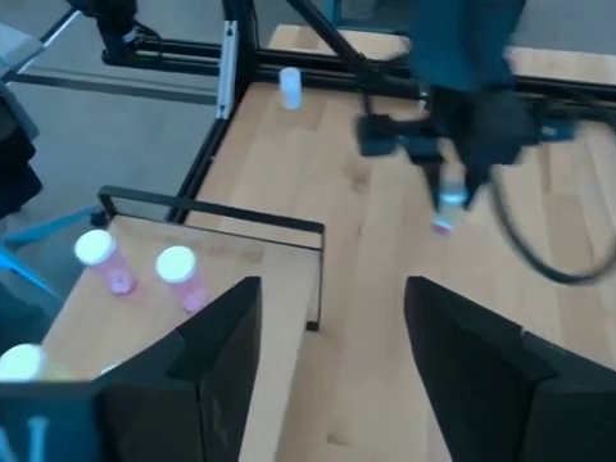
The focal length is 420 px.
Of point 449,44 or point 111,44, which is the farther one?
point 111,44

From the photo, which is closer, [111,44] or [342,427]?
[342,427]

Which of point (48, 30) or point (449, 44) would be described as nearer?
point (449, 44)

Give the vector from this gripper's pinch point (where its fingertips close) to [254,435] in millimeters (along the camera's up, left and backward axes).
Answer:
(-121, 43, -167)

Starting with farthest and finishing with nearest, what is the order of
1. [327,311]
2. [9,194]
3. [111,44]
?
[9,194] → [111,44] → [327,311]

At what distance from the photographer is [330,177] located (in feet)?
1.994

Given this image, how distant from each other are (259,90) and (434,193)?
0.446m

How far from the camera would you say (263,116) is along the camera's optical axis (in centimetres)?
68.9

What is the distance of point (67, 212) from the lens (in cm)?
159.9

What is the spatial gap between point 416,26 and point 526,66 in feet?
2.040

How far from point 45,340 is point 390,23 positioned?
2304mm

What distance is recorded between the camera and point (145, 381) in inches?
2.25

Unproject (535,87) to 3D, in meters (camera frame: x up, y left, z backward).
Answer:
(0.239, -0.381, -0.694)

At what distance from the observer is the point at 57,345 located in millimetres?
312

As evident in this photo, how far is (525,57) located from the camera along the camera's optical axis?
0.769 m

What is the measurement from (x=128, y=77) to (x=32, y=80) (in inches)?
21.07

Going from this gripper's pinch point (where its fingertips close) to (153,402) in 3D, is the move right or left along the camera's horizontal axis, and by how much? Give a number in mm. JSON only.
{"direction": "left", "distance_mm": 24}

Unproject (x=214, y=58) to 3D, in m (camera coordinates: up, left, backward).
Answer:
(0.323, 0.174, -0.759)

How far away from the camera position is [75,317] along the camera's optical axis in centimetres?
32.6

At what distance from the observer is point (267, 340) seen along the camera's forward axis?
1.036ft

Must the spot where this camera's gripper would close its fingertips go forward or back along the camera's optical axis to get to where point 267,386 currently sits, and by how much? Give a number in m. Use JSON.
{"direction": "forward", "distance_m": 0.186}

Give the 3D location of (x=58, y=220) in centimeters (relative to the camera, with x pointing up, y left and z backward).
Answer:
(4.0, 92.4, -148.4)

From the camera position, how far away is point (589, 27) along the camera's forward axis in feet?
7.794

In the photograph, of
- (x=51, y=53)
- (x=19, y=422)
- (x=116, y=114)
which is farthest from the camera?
(x=51, y=53)

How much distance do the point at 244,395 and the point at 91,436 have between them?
5.5 cm

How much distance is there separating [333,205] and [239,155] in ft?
0.569

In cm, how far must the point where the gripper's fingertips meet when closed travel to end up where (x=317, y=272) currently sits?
24.3
